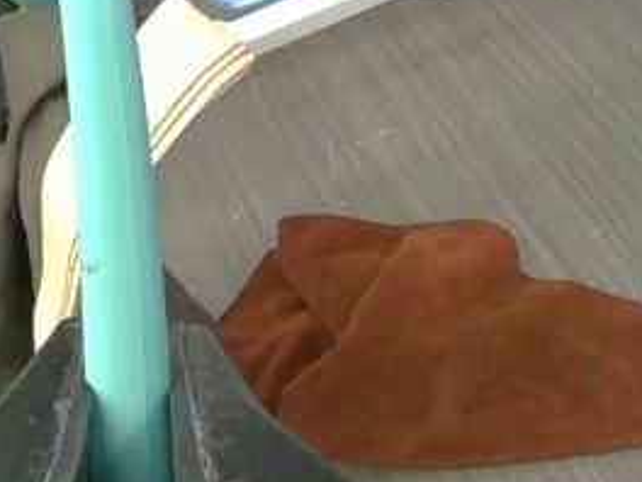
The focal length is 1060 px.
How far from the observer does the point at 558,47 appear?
2.547ft

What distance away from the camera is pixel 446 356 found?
576mm

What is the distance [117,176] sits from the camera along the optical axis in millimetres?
115

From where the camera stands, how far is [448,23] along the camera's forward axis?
0.81 metres

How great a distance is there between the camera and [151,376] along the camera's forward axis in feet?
0.36

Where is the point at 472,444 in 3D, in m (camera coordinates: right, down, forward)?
(0.076, 0.106, 0.576)

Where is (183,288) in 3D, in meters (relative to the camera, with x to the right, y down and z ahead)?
(-0.089, 0.030, 0.661)

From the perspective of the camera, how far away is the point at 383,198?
70.8 centimetres

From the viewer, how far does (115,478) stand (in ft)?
0.34

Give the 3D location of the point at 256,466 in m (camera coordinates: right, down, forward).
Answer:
(-0.006, 0.019, 0.090)

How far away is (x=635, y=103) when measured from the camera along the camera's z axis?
73.3 cm

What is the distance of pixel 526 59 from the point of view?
0.77m
